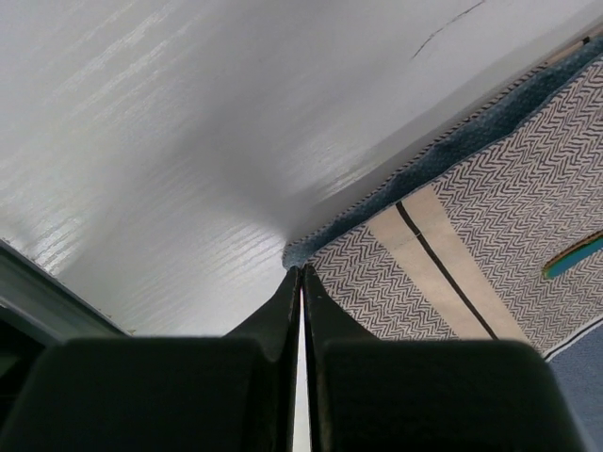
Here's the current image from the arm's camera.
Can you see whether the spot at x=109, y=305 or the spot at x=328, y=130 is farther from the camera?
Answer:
The spot at x=109, y=305
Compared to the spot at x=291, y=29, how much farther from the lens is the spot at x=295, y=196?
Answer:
Approximately 1.2 inches
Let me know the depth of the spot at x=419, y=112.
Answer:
Approximately 5.3 inches
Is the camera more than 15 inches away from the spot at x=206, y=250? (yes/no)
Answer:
No
